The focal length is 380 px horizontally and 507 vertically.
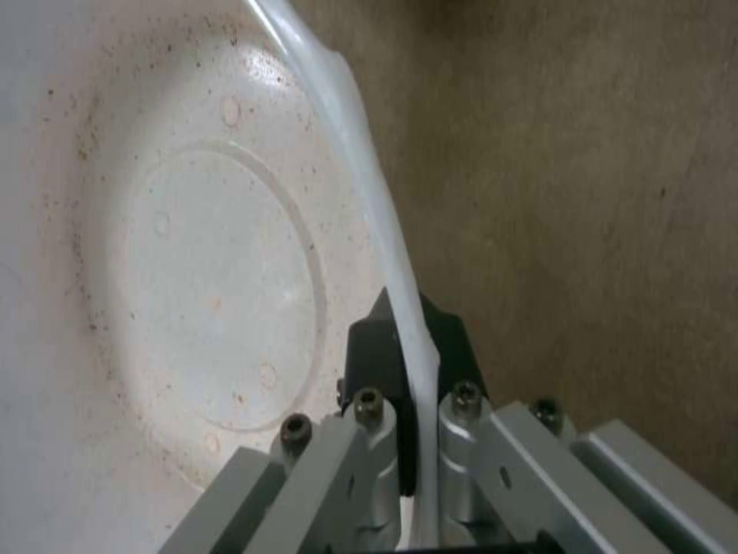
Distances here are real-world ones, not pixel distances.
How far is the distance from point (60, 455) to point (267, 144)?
0.160 meters

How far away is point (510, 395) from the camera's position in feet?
2.498

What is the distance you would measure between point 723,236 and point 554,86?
326mm

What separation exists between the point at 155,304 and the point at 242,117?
0.091 meters

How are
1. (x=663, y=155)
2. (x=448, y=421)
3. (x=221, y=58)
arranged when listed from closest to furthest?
(x=448, y=421)
(x=221, y=58)
(x=663, y=155)

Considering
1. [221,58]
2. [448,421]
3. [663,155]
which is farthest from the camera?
[663,155]

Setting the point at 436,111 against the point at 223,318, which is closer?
the point at 223,318

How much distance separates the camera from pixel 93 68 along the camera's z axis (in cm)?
16.1

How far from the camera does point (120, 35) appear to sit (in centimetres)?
15.6

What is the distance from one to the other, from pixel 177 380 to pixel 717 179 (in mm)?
791

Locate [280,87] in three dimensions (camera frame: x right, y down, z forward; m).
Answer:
(-0.036, -0.059, 0.155)

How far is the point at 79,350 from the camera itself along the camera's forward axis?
19.8 cm

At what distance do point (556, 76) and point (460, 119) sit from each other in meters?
0.174

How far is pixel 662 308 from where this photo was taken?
645 millimetres

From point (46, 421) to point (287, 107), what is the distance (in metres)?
0.171

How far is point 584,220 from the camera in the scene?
671 mm

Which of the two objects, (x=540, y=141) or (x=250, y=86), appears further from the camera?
(x=540, y=141)

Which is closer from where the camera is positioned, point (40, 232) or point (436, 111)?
point (40, 232)

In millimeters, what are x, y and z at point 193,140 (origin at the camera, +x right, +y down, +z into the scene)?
(-82, -48, 174)

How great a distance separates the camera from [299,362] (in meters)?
0.178

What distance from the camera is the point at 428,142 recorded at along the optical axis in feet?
2.466

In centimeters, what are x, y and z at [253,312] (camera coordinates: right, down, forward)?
(-5.6, 1.3, 18.1)

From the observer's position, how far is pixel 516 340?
74.5 centimetres
